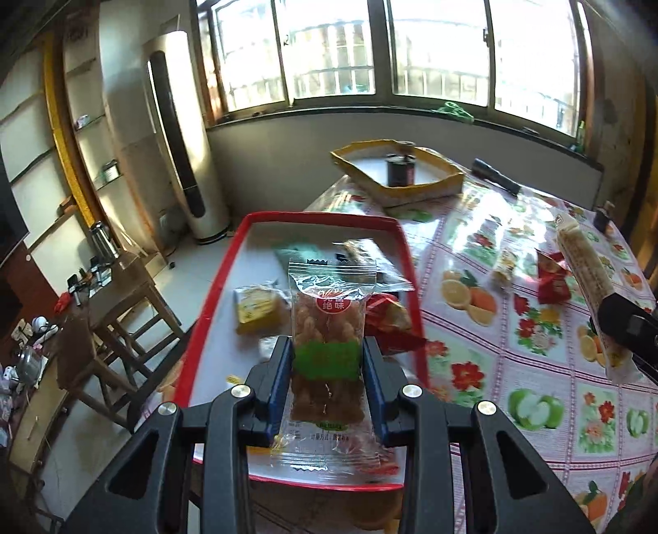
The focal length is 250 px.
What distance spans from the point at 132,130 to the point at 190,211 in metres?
0.836

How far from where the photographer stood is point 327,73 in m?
1.255

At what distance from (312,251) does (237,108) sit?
195.7cm

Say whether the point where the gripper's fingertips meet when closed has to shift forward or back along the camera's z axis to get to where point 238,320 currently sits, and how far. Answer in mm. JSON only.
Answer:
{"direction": "forward", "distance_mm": 108}

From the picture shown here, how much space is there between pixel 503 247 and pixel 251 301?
0.366 metres

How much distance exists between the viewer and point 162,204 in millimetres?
1690

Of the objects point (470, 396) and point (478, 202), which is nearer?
point (470, 396)

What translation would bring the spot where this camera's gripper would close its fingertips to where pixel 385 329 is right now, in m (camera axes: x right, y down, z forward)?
(0.048, 0.006, 0.065)

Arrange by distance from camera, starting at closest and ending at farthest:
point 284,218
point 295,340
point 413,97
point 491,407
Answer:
point 491,407 → point 295,340 → point 284,218 → point 413,97

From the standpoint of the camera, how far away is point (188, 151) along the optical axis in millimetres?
1381

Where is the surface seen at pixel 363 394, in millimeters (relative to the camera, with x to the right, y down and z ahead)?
(17, 53, 105)

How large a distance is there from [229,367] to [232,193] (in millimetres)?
1991

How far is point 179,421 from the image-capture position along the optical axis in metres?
0.061

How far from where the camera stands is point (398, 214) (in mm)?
386

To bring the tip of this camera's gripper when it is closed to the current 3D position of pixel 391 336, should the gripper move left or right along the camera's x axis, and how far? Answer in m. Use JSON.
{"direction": "right", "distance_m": 0.052}

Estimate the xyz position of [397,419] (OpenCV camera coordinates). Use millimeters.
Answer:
(23, 45, 70)

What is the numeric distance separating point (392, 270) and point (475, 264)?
167 millimetres

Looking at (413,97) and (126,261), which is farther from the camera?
(126,261)

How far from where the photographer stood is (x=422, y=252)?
315 millimetres

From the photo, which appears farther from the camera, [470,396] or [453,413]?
[470,396]

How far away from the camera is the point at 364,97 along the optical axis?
1.206 metres

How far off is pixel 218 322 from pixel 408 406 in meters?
0.210

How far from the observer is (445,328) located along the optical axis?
245 millimetres

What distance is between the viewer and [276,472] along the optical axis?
0.495ft

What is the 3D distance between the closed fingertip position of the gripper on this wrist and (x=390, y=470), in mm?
119

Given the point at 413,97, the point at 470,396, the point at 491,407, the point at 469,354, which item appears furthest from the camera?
the point at 413,97

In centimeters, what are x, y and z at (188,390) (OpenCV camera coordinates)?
(-12.1, 9.8, 18.2)
